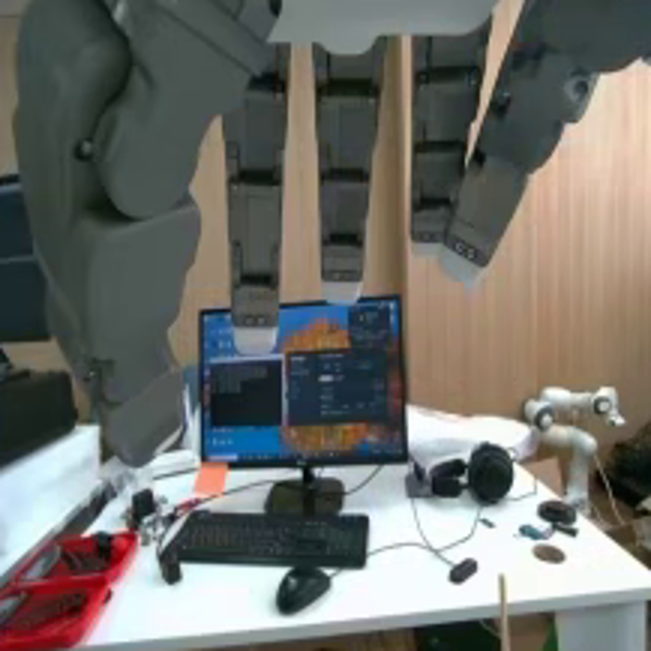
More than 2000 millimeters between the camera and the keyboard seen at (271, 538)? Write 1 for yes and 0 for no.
0
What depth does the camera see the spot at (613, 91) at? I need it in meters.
2.731
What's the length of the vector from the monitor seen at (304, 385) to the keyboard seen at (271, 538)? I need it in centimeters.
30.0
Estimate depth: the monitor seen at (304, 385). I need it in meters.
1.078
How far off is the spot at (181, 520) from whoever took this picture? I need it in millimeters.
1033
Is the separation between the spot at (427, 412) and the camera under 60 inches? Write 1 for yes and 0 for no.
1
